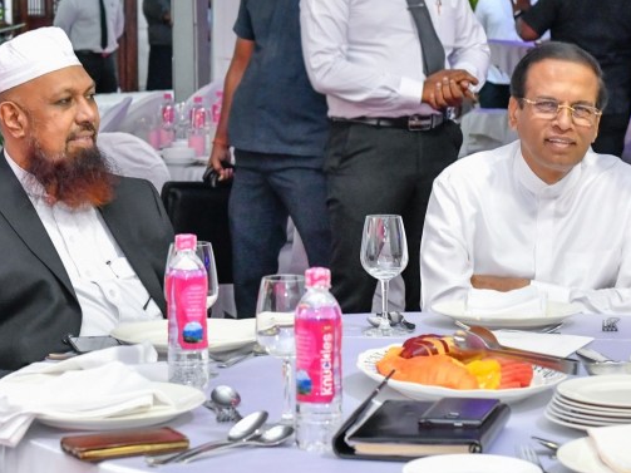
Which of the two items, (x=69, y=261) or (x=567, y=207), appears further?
(x=567, y=207)

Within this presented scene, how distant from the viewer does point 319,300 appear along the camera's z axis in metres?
1.85

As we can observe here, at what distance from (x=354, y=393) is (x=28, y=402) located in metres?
0.53

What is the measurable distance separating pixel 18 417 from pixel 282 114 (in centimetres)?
314

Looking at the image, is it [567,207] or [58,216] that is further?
[567,207]

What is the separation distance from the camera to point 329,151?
4683 millimetres

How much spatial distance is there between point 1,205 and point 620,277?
1.54 meters

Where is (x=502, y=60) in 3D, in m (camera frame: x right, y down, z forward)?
(1.16, -1.09, 8.39)

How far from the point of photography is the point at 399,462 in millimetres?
1780

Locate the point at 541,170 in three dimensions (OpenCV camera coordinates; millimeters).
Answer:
(598, -176, 3585)

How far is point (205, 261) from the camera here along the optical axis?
7.67 feet

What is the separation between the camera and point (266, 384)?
2.23 m

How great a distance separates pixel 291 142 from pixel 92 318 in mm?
2145

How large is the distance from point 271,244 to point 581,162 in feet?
5.73

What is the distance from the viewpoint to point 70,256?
298 centimetres

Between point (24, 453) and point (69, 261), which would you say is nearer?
point (24, 453)

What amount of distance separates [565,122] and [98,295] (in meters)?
1.30

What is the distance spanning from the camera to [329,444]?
1.85 meters

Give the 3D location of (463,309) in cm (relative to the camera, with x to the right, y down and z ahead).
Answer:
(31, 15, 280)

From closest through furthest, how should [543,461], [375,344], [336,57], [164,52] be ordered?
[543,461] → [375,344] → [336,57] → [164,52]

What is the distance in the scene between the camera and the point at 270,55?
5026 millimetres

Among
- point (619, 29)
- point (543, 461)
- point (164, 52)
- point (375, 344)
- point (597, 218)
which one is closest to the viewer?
point (543, 461)

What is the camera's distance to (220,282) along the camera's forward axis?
5.60m
